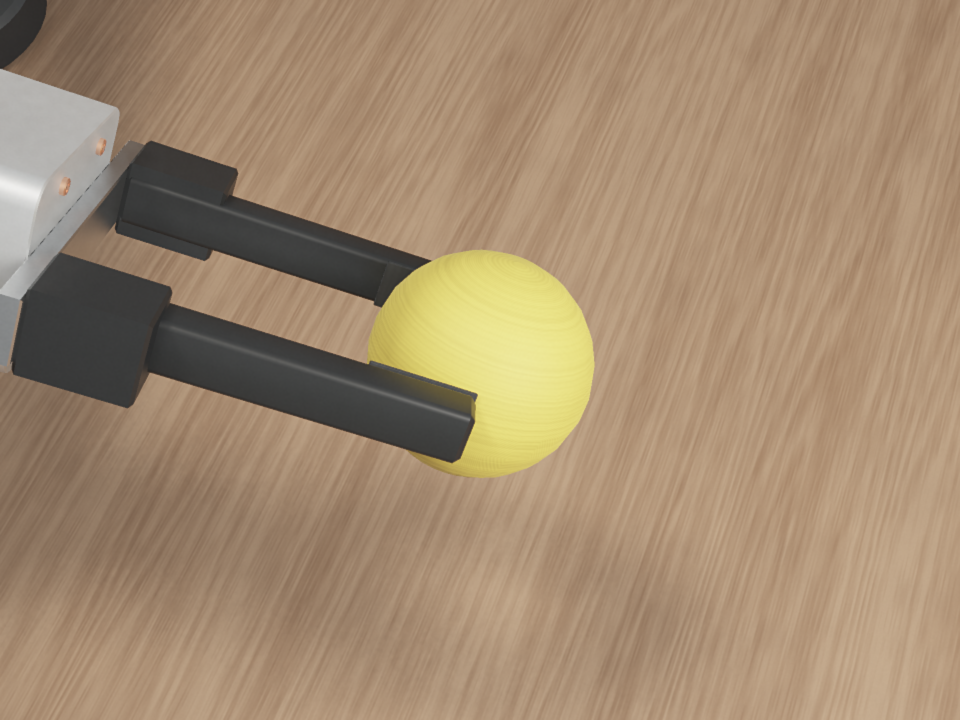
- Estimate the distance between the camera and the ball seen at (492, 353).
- 33.0cm
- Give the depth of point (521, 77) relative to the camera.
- 78.9cm
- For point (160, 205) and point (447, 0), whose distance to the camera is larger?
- point (447, 0)
